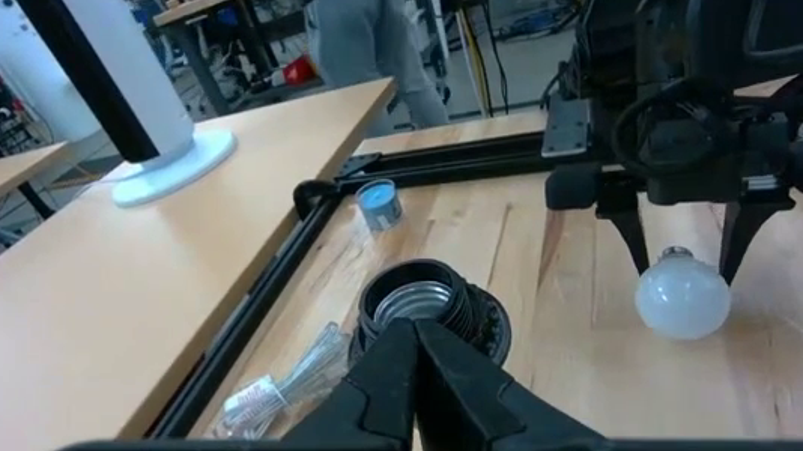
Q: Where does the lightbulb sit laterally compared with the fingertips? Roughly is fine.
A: Seen from the wrist camera, the lightbulb is offset from the fingertips by 196 millimeters to the right.
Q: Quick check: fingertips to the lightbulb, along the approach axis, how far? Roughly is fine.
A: To be level with the lightbulb, the gripper must still advance 192 millimeters.
